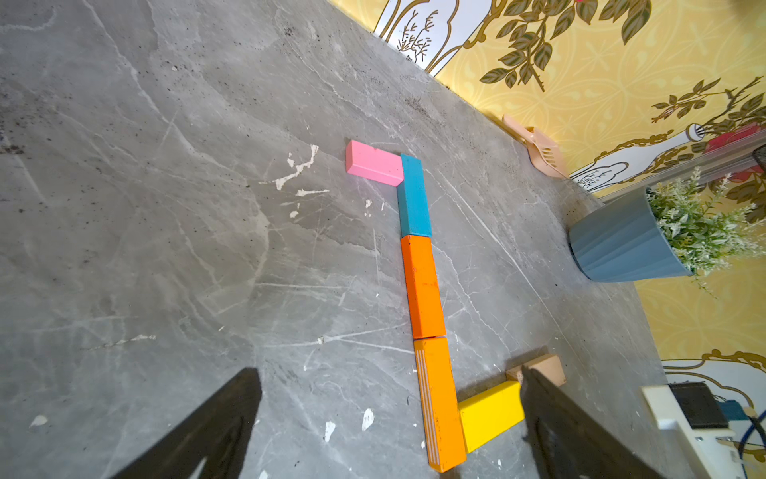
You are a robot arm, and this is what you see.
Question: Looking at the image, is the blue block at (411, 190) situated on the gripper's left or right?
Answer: Right

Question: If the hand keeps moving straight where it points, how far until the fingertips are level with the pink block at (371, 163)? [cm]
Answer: 20.2 centimeters

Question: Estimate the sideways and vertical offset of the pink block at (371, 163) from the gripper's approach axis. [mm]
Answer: Left by 14 millimeters, up by 25 millimeters

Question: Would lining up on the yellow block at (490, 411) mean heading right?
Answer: Yes

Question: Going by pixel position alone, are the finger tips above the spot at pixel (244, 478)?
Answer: Yes

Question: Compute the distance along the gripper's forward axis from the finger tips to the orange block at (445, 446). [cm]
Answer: 5.2 centimeters

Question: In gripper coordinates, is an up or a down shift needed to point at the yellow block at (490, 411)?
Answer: Down

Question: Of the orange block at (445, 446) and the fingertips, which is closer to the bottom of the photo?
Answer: The orange block at (445, 446)

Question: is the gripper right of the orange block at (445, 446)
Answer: No

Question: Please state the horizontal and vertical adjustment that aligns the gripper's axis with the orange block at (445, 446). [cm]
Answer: Right by 4.6 centimeters, down by 14.3 centimeters

